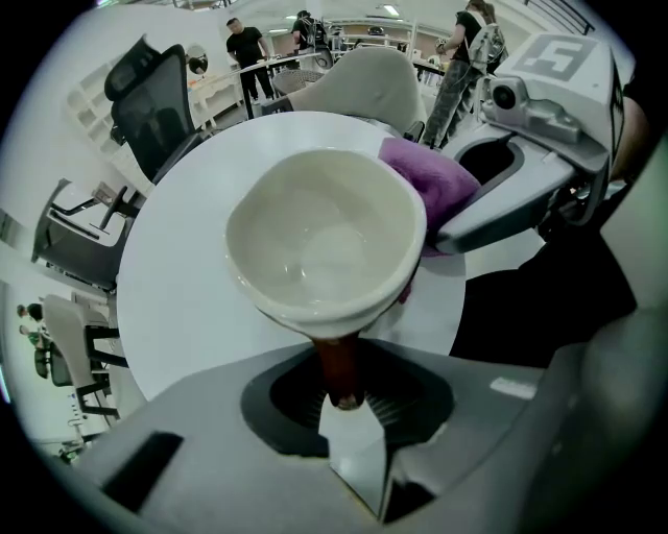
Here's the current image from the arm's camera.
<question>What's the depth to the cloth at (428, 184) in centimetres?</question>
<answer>The distance from the camera to the cloth at (428, 184) is 8.1 cm.</answer>
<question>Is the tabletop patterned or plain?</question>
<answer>Plain white</answer>
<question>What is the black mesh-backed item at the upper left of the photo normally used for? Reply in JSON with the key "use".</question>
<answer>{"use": "sitting on"}</answer>
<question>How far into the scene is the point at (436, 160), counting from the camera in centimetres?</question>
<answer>Measured from the camera, the point at (436, 160) is 7.8 cm away.</answer>
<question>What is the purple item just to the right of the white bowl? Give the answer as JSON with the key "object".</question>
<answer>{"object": "cloth"}</answer>
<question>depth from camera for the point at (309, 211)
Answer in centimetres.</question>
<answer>The camera sees the point at (309, 211) at a depth of 11.7 cm.</answer>
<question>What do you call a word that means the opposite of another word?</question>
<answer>An antonym</answer>
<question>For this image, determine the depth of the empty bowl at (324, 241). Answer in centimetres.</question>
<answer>Along the camera's viewing axis, the empty bowl at (324, 241) is 11.8 cm out.</answer>
